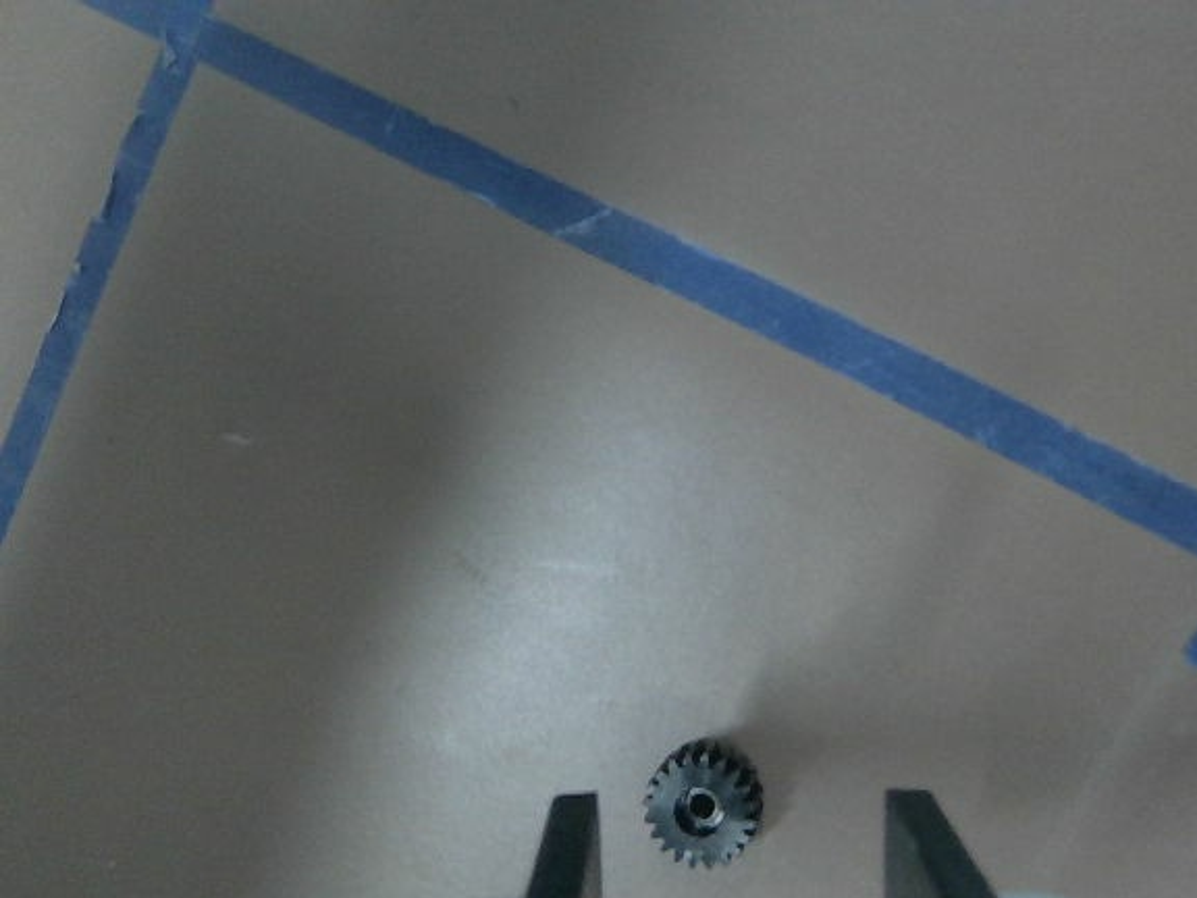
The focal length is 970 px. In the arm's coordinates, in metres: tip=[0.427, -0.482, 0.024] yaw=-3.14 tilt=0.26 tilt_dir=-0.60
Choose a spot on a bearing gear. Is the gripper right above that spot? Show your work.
Bearing gear: at (703, 795)
Where the gripper would land: (758, 807)
Gap right in the image ≈ -0.010 m
Gap up in the image ≈ 0.002 m
Image right, in the arm's axes = (cos(yaw), sin(yaw)) = (cos(-3.14), sin(-3.14)) = (-1.000, -0.002)
Image up, in the arm's axes = (-sin(yaw), cos(yaw)) = (0.002, -1.000)
Move = gap right · image right + gap up · image up = -0.010 · (-1.000, -0.002) + 0.002 · (0.002, -1.000) = (0.010, -0.002) m
Goal = tip + move = (0.427, -0.482) + (0.010, -0.002) = (0.437, -0.484) m
Length of the move = √(0.010² + (-0.002)²) = 0.010 m
Lined up (within 0.02 m)? 0.010 < 0.02, so yes
